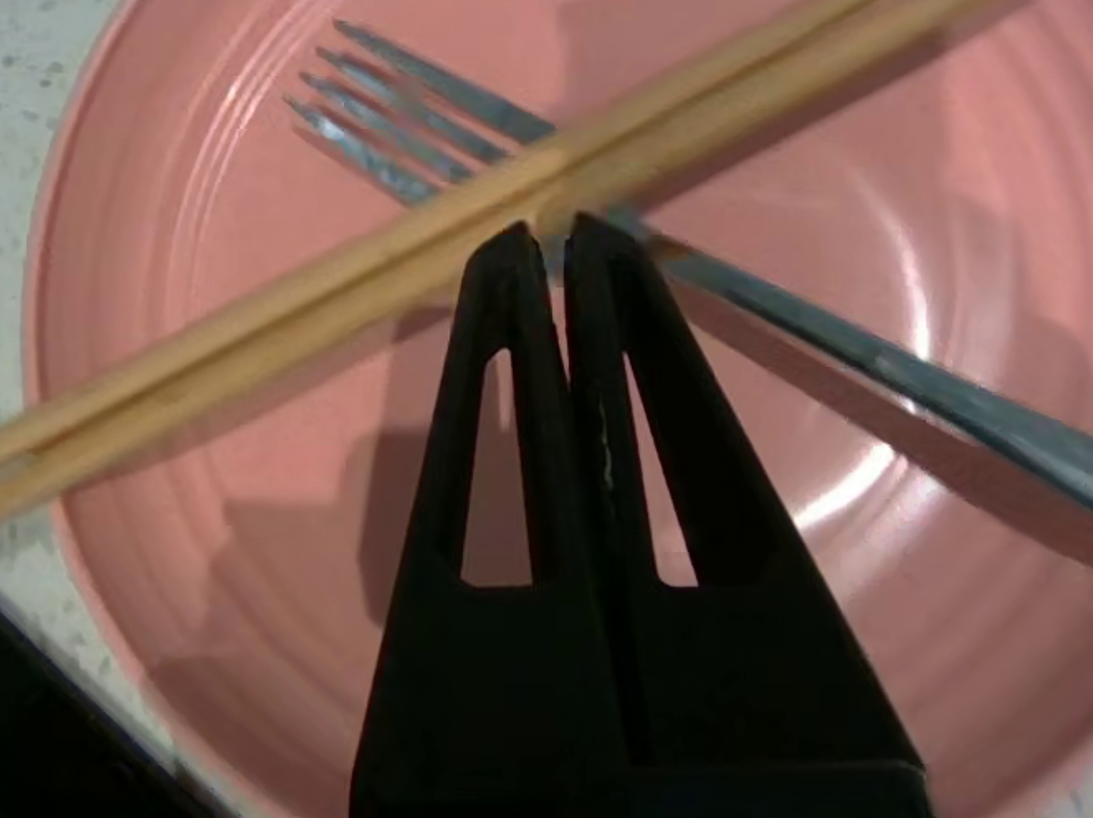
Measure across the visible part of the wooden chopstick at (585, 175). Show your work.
True size ≈ 1.2 cm
Endpoints: (563, 133), (600, 203)
Size in the image = √((600 - 563)² + (203 - 133)²) = 79 px
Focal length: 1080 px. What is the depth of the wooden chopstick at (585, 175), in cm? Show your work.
Distance from the camera = focal length · true size / size in the image = 1080 · 1.2 / 79 = 16.4 cm
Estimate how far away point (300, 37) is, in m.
0.211
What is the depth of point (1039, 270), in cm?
16.8
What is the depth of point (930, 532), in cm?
16.6
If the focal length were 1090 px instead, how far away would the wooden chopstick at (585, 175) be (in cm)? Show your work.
Distance from the camera = focal length · true size / size in the image = 1090 · 1.2 / 79 = 16.6 cm
